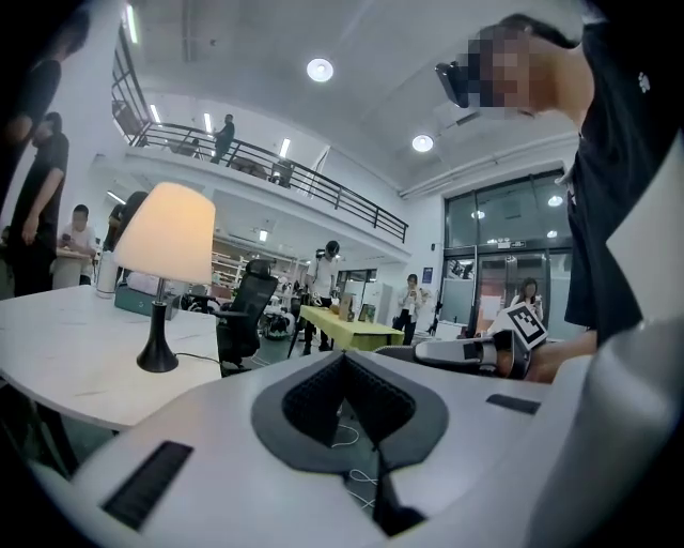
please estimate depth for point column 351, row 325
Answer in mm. Approx. 1337 millimeters
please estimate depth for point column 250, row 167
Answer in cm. Approx. 288.4 centimeters
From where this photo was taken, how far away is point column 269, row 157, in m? Approx. 3.184 meters
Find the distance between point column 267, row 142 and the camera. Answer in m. Approx. 4.188 meters
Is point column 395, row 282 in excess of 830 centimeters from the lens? Nope
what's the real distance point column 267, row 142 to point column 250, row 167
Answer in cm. Approx. 241.1 centimeters
